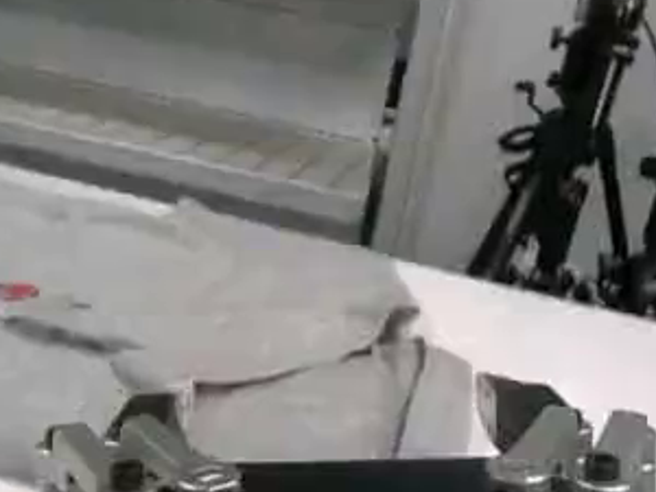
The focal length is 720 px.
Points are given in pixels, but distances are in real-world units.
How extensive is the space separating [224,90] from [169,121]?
0.468ft

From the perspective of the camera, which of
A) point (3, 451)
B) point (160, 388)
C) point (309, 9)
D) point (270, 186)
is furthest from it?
point (309, 9)

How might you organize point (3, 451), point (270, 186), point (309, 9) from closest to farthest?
point (3, 451) → point (270, 186) → point (309, 9)

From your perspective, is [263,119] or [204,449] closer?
[204,449]

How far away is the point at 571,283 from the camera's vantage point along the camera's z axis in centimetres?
103.1

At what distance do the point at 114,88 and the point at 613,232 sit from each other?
0.947 metres

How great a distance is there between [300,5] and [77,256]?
0.892 m

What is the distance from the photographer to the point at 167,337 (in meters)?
0.390

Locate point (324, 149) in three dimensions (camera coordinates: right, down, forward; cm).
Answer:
(-0.6, -16.8, 125.0)

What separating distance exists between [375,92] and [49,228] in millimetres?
844

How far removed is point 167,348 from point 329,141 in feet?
3.150

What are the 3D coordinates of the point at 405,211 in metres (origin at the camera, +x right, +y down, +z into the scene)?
(0.146, -0.066, 1.357)

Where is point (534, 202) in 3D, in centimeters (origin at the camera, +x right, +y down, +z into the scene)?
(29.0, -6.2, 100.8)

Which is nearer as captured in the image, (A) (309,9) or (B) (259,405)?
(B) (259,405)

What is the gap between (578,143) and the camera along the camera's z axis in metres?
0.963

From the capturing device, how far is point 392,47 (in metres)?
1.242

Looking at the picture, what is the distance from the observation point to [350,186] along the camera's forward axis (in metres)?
1.069

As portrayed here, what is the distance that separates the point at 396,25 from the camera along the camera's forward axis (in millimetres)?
1230

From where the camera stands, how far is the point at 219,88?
1.341 metres

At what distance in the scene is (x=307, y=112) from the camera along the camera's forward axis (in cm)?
131.6

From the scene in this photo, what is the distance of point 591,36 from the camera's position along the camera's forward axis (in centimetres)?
93.3

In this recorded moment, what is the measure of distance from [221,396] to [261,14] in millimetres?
1052

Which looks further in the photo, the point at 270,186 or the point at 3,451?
the point at 270,186
